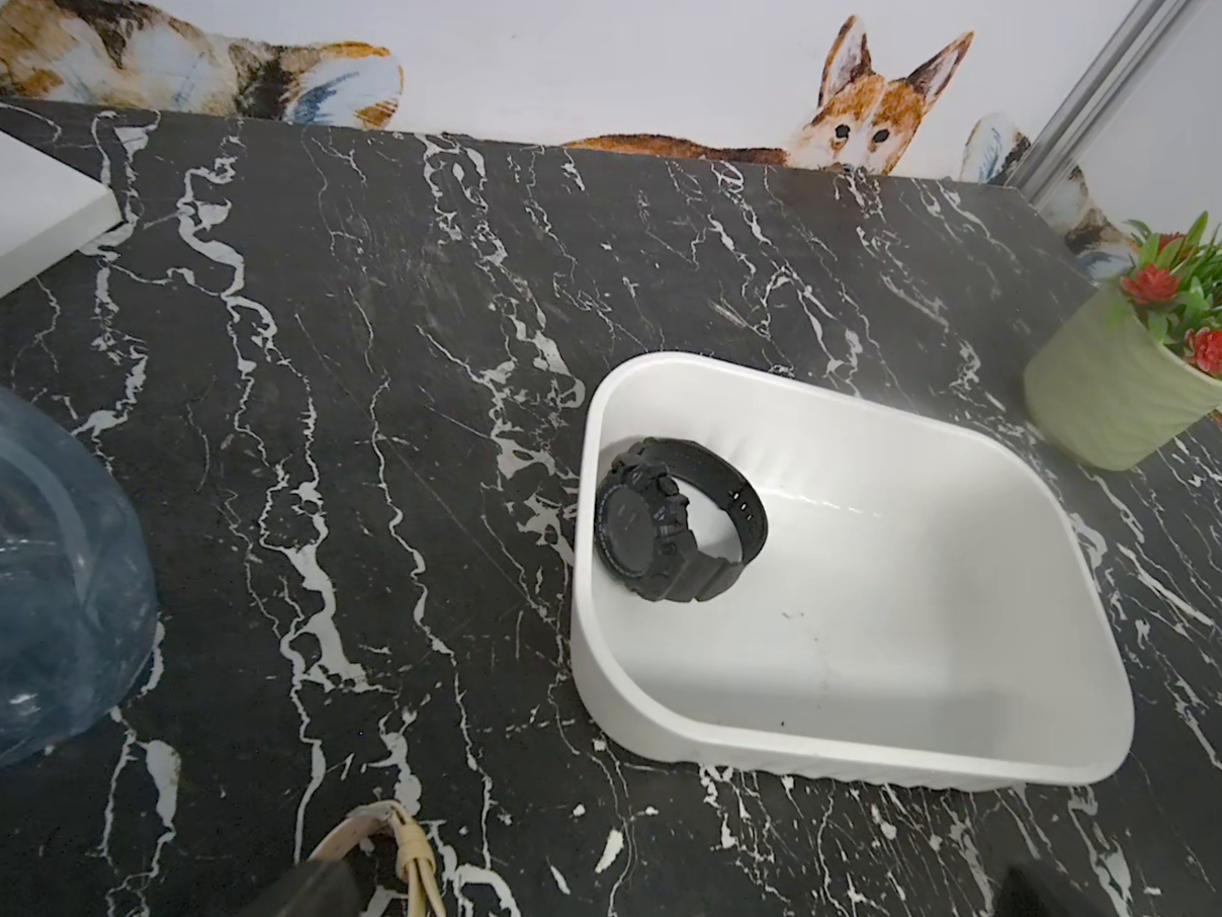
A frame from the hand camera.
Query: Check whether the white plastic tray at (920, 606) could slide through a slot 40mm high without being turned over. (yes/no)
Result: no
